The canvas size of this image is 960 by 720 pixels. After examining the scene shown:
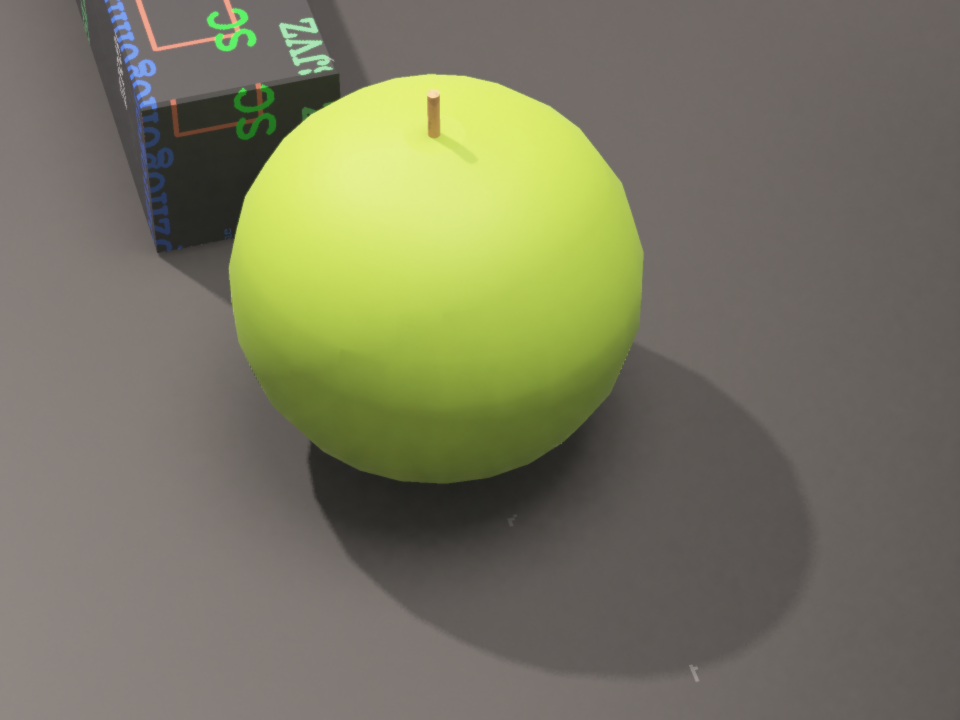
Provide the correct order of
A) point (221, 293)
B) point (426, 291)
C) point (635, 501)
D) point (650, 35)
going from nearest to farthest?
point (426, 291) → point (635, 501) → point (221, 293) → point (650, 35)

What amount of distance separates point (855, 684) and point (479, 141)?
0.13 meters

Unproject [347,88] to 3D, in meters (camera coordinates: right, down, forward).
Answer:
(-0.031, -0.064, 0.709)

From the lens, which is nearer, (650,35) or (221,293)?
(221,293)

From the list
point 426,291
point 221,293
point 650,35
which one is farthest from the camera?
point 650,35

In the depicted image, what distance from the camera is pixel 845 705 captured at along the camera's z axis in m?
0.58

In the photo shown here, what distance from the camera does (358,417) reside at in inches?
22.80

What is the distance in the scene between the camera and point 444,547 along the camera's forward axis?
1.990ft

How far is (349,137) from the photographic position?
22.91 inches

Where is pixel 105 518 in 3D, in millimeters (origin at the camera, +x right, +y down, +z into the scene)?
(-77, 32, 613)

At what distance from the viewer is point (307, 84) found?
647 millimetres

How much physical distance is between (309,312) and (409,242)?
0.02 metres

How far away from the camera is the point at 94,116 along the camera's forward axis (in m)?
0.70

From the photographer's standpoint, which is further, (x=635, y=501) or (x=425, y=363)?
(x=635, y=501)

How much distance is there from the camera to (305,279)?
57.3 cm

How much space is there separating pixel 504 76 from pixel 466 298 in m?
0.16

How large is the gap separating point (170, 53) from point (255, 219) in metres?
0.08

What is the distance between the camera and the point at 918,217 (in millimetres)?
676

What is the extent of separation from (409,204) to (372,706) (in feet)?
0.32

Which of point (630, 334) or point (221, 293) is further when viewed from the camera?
point (221, 293)

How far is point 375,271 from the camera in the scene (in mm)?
567

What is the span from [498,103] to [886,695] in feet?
0.45

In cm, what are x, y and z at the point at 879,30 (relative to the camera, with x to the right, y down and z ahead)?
(9.7, -8.0, 72.4)
